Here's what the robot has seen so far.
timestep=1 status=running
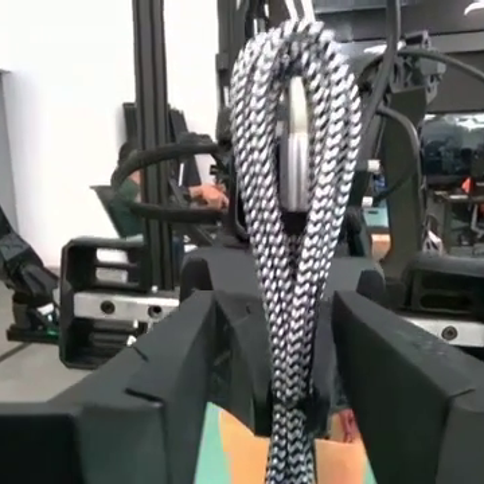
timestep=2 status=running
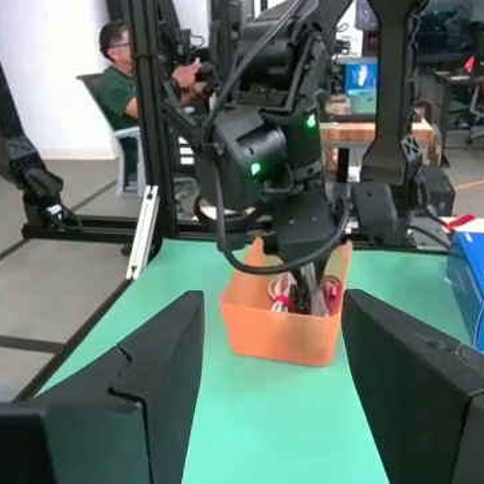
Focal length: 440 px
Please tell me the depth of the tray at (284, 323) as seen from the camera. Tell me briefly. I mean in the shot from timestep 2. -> From the lens, the tray at (284, 323) is about 43 centimeters away.
